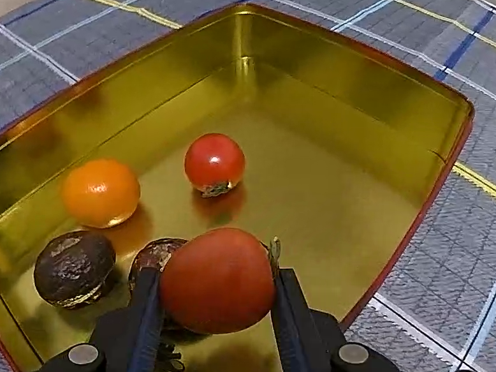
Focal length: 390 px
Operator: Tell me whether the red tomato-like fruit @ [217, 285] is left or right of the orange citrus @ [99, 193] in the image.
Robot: right
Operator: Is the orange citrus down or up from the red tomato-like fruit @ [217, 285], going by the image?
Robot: up
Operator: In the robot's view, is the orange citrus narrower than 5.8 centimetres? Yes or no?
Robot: yes
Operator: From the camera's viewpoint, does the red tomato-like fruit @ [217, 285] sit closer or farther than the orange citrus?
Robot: closer
